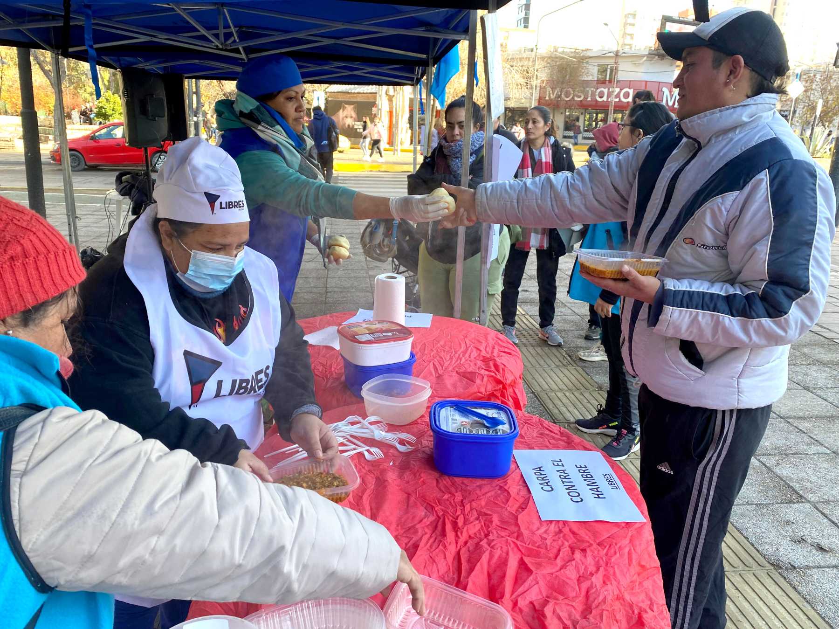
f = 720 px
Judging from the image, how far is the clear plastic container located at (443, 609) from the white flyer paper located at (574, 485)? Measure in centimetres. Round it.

42

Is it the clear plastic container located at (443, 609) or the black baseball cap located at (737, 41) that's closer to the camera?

clear plastic container

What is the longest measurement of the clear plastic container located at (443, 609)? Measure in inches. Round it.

8

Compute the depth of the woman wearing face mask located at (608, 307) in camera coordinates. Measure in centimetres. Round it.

287

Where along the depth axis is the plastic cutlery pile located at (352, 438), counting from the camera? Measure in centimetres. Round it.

162

